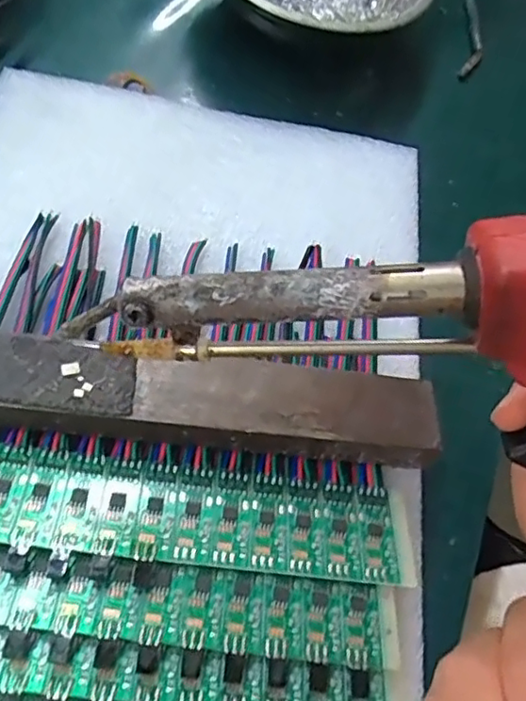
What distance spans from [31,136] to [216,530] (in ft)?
0.614

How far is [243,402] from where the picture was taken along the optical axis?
20.2cm

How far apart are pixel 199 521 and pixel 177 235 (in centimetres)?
12.0

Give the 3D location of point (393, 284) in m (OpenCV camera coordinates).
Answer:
(0.031, -0.016, 0.142)

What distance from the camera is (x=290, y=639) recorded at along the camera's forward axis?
0.183 m

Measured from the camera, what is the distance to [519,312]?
13.2 centimetres

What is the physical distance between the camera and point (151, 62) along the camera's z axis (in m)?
0.314

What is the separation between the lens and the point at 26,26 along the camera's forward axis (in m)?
0.300

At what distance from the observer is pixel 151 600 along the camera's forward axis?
18.3cm

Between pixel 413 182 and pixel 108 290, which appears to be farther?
pixel 413 182

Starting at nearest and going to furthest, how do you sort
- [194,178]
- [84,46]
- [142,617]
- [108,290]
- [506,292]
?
1. [506,292]
2. [142,617]
3. [108,290]
4. [194,178]
5. [84,46]

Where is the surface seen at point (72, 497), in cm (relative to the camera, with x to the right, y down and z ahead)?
(-6.0, 4.6, 19.2)

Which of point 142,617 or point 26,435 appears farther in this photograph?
point 26,435

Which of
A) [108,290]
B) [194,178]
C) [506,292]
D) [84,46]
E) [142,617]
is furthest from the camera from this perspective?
[84,46]

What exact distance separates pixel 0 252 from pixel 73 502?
10.9 cm

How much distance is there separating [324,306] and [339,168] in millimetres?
157

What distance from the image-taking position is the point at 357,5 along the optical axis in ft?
1.102

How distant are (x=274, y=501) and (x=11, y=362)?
0.322 feet

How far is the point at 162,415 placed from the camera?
19.5cm

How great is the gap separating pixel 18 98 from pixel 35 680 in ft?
0.766

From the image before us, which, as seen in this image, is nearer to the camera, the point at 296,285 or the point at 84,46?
the point at 296,285

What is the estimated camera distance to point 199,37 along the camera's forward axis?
1.041 ft

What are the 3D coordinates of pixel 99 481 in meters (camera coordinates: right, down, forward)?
(-0.053, 0.042, 0.197)
